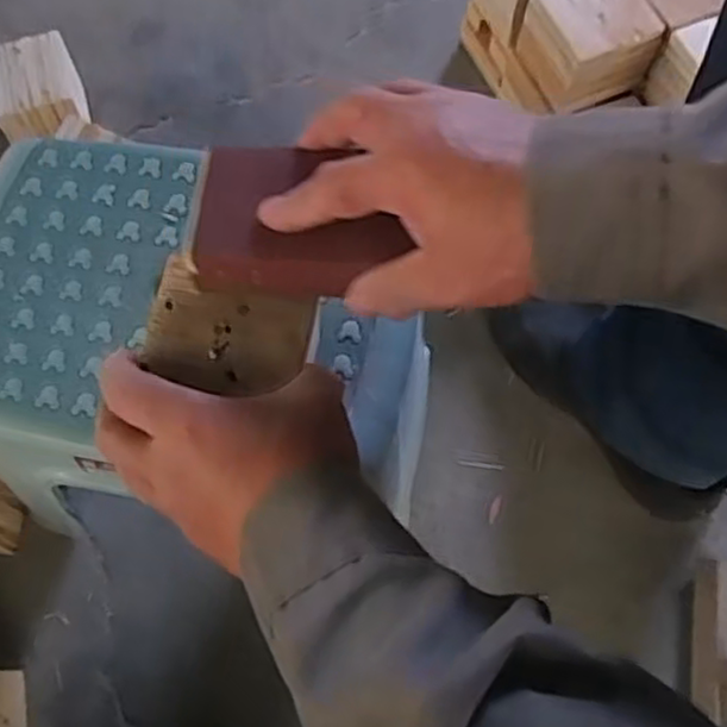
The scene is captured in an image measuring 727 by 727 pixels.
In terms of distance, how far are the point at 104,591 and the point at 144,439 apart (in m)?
0.42

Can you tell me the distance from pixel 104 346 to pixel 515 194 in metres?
0.29

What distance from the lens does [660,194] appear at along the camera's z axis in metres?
0.31

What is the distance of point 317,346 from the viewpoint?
1.658 feet

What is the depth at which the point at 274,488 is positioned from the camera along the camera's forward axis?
0.35m

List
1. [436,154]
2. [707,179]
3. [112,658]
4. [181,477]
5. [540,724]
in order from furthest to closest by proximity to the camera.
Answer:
[112,658], [181,477], [436,154], [707,179], [540,724]

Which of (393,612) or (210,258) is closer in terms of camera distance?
(393,612)

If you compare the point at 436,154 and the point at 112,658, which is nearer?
the point at 436,154

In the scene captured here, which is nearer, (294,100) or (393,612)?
(393,612)

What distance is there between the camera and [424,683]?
0.27 metres

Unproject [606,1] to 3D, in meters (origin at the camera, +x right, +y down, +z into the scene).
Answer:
(0.225, -0.337, 0.801)

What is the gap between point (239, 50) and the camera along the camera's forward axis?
0.97 meters

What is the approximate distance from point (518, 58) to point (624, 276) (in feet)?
2.00

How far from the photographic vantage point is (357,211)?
370 millimetres

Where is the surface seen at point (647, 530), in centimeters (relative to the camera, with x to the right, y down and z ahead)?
(26.2, 15.5, 76.8)

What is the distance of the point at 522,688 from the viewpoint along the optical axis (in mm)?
288

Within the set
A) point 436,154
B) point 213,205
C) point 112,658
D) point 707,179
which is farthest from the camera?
point 112,658

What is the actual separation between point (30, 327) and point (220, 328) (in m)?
0.16

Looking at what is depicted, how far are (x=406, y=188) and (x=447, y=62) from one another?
707 mm

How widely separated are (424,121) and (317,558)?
0.19m

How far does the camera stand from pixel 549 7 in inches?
31.47

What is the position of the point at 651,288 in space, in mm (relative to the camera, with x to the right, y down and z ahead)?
(116, -30, 343)

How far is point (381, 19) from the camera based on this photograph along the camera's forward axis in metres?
0.99
